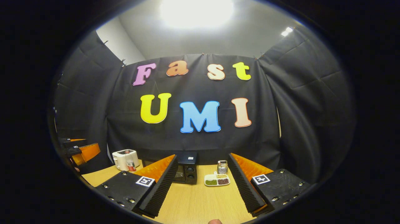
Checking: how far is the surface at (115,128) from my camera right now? 31 in
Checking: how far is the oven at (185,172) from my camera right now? 18 in
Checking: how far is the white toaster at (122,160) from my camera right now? 18 in
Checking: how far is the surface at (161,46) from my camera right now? 78 in
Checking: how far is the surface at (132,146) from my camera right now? 30 in
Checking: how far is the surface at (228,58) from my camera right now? 39 in
